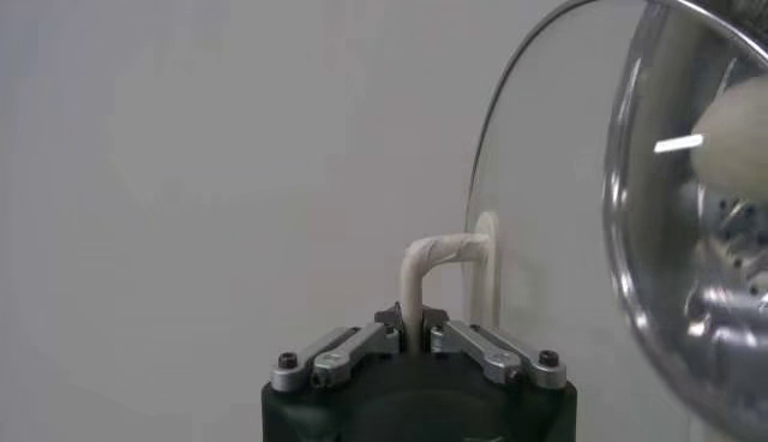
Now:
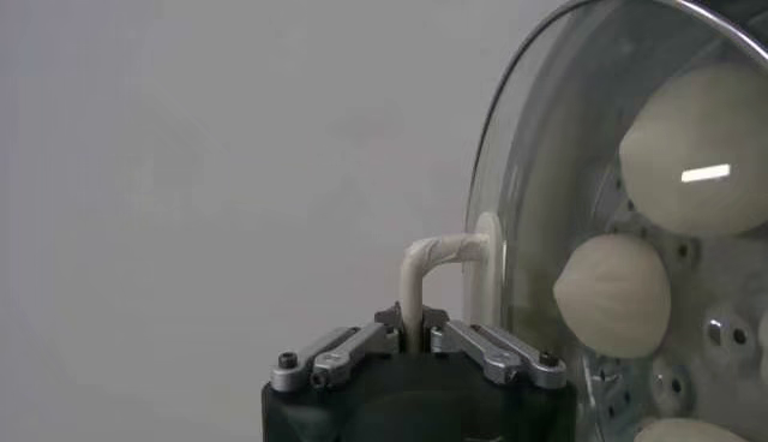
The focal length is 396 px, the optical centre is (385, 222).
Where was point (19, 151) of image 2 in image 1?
[138, 74]
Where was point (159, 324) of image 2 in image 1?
[259, 233]
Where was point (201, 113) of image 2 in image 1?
[297, 36]
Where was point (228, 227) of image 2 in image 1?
[322, 145]
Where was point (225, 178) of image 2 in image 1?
[319, 98]
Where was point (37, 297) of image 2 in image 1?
[155, 206]
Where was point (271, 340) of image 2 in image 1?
[362, 251]
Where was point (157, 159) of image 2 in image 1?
[258, 80]
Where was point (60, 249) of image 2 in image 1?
[173, 163]
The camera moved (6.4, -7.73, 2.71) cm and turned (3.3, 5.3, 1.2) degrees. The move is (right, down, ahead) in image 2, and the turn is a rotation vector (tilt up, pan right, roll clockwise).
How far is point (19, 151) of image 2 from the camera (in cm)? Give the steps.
Match in image 1: (138, 74)
Lens distortion: small
Without the rotation = (138, 74) rotated by (-3.3, -5.3, -1.2) degrees = (87, 97)
Disparity in x = 87 − 19 = 68 px
Pixels from centre = 87 − 385 = -298 px
Depth = (focal length × move right − pixels from centre × move ahead) / disparity = (396 × 6.4 − (-298) × 2.71) / 68 = (2534.4 − (-807.58)) / 68 = 3341.98 / 68 = 49.1 cm
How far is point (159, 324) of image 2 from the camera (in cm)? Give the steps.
Match in image 1: (259, 233)
Lens distortion: small
Without the rotation = (259, 233) rotated by (-3.3, -5.3, -1.2) degrees = (217, 260)
Disparity in y = 260 − 324 = -64 px
Pixels from centre = 260 − 222 = 38 px
Depth = (focal length × move down − pixels from centre × move ahead) / disparity = (396 × (-7.73) − 38 × 2.71) / (-64) = (-3061.08 − 102.98) / (-64) = -3164.06 / (-64) = 49.4 cm
